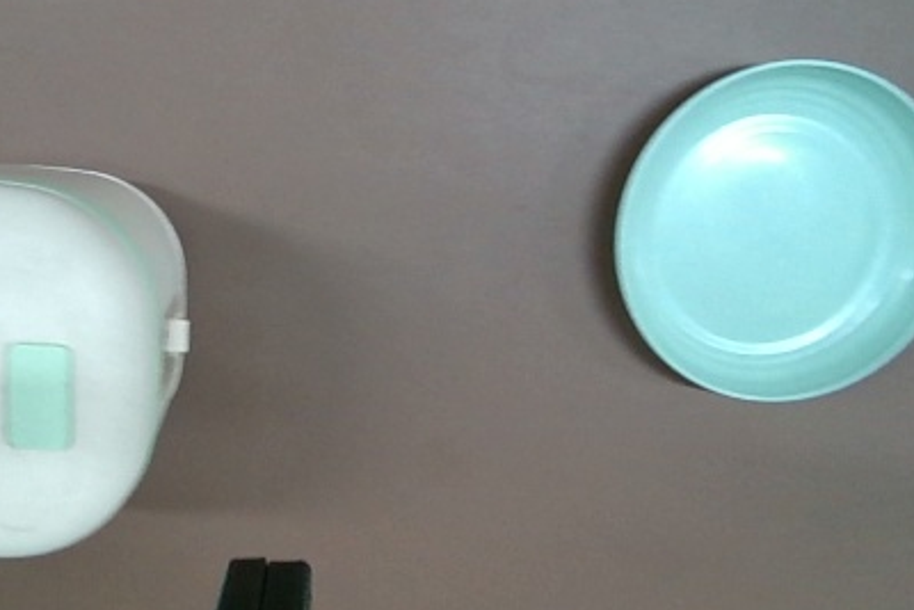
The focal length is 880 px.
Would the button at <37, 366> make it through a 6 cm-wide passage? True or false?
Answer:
true
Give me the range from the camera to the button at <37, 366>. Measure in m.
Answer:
0.345
